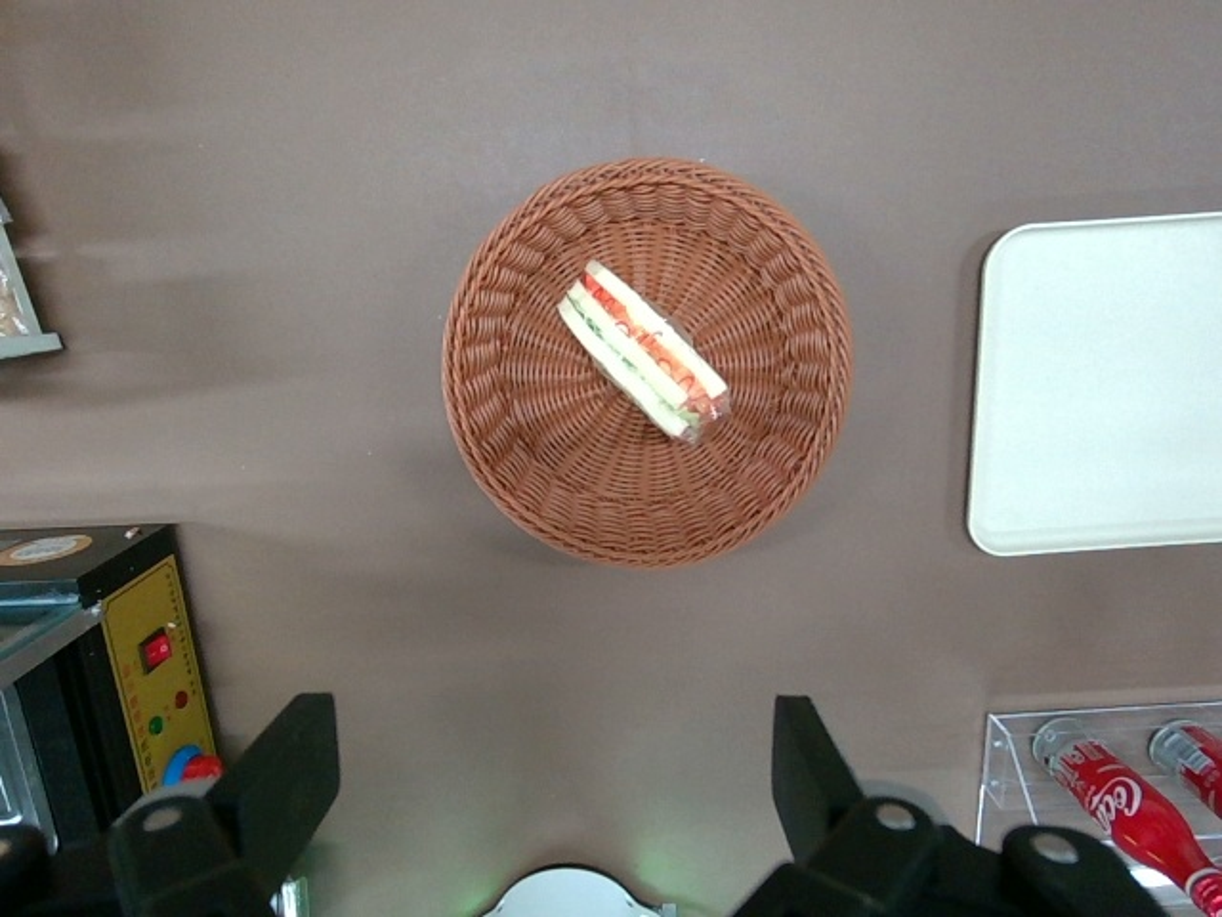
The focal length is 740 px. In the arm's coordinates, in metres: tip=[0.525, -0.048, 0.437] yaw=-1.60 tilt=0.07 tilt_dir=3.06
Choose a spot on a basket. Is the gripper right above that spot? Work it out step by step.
Basket: at (554, 444)
Spot straight below the gripper: (599, 408)
Gap right in the picture ≈ -0.035 m
Gap up in the picture ≈ -0.029 m
Picture right, in the arm's axes = (cos(yaw), sin(yaw)) = (cos(-1.60), sin(-1.60)) = (-0.029, -1.000)
Picture up, in the arm's axes = (-sin(yaw), cos(yaw)) = (1.000, -0.029)
Move = gap right · picture right + gap up · picture up = -0.035 · (-0.029, -1.000) + (-0.029) · (1.000, -0.029) = (-0.028, 0.036) m
New position = tip + move = (0.525, -0.048) + (-0.028, 0.036) = (0.497, -0.012) m
Distance to move = √((-0.028)² + 0.036²) = 0.046 m
Lined up (within 0.02 m)? 0.046 ≥ 0.02, so no
